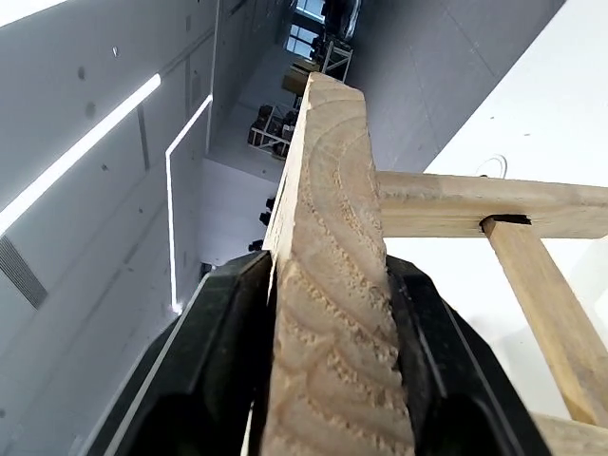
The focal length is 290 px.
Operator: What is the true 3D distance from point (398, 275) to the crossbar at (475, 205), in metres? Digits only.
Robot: 0.085
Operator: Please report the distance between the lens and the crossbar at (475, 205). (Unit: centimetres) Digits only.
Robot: 13.3
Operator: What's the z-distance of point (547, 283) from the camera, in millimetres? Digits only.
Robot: 132
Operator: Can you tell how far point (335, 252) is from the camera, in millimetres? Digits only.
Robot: 77
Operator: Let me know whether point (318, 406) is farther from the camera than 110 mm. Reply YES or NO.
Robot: NO.
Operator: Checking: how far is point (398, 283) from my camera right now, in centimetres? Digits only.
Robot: 6.9
